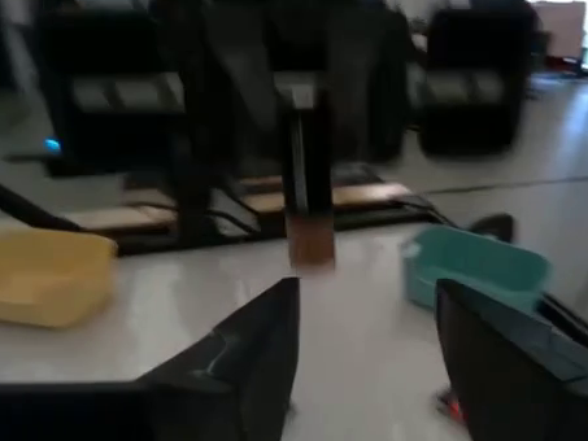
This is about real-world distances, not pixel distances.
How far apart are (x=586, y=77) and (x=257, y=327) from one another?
650.9 centimetres

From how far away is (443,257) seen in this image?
1.718ft

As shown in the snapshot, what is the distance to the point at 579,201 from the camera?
9.498 feet

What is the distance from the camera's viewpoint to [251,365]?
6.5cm

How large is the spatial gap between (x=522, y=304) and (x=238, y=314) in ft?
1.303

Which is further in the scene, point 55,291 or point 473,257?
point 473,257

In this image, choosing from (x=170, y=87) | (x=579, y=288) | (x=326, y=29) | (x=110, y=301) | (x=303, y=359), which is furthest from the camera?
(x=579, y=288)

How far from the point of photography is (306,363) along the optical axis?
15.61 inches

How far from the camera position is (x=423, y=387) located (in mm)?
366

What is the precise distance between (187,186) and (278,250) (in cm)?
15.4

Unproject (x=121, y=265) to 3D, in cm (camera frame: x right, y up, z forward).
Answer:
(-22.7, -5.9, 57.4)

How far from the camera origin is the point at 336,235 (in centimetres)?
64.5

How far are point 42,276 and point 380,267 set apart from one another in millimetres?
419

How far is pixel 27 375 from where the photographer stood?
0.396 metres

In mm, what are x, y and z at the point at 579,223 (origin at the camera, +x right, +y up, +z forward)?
(1836, -21, 2559)

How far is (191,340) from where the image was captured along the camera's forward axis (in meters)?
0.433

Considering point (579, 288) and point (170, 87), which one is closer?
point (170, 87)
